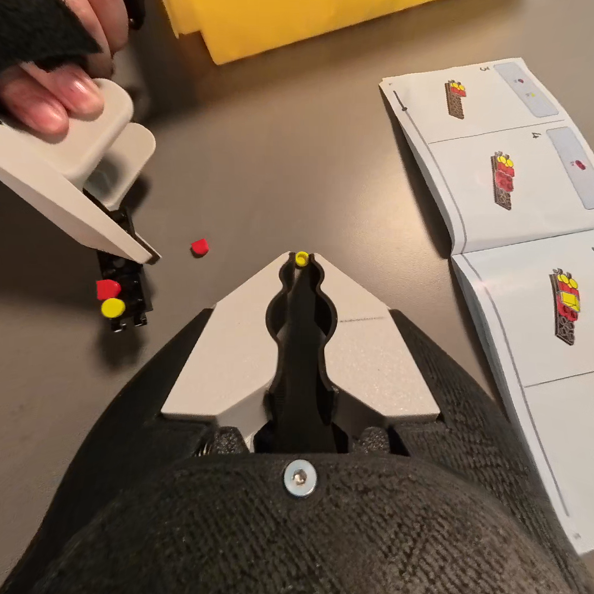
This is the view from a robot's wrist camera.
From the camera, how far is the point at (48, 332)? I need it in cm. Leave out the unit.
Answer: 14.7
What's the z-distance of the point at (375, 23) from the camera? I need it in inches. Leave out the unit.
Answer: 7.7
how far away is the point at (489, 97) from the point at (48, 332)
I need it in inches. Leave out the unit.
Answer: 11.4
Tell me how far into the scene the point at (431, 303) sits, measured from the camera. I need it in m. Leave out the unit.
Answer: 0.148
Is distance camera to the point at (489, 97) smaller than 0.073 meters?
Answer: Nope
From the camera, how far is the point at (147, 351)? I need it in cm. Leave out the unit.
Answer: 14.5
